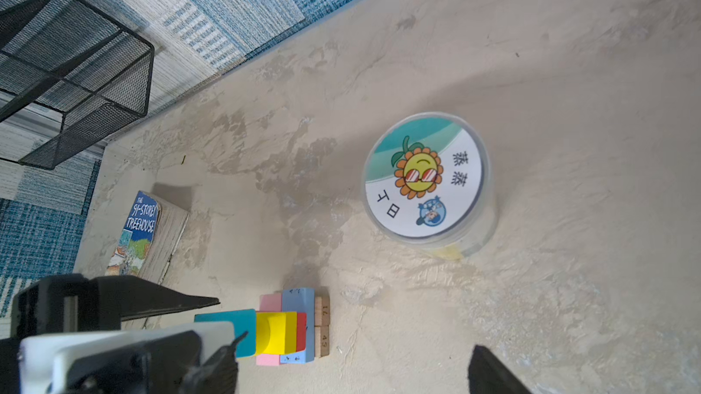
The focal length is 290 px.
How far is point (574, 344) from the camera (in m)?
0.196
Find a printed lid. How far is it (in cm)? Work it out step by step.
Location: (422, 172)
Edges: (378, 222), (470, 130)
Size in pixels = sqrt((470 - 378)^2 + (222 - 130)^2) = 130 px
True size: about 7.7 cm
Depth = focal length * true size / size in pixels = 290 * 7.7 / 130 = 17.2 cm
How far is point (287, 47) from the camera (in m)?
0.437
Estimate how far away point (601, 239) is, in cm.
20.3
